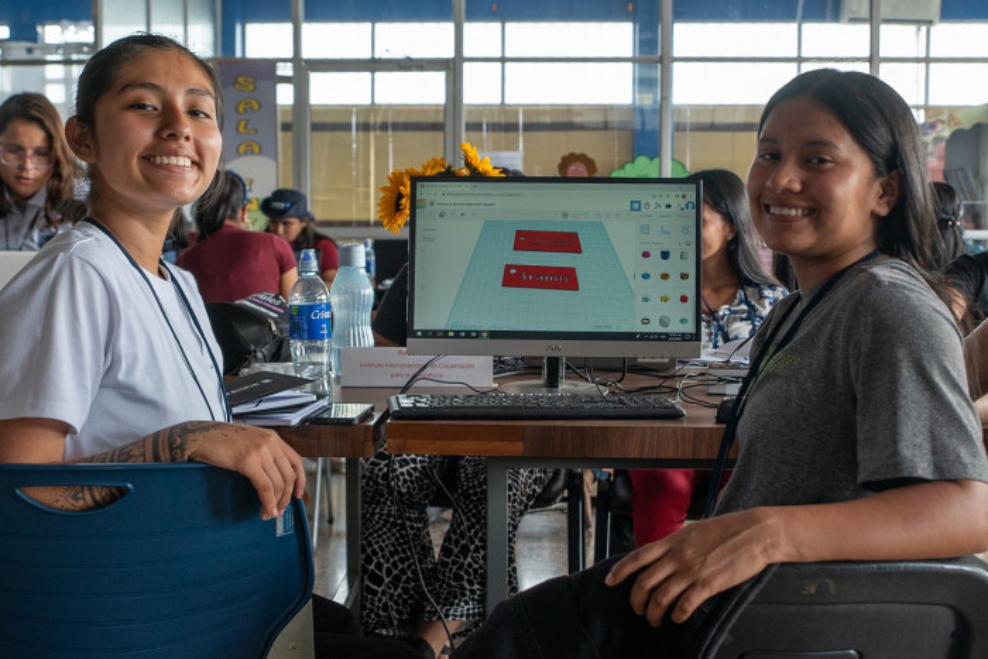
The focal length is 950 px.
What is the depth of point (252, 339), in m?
2.129
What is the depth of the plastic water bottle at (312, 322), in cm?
217.6
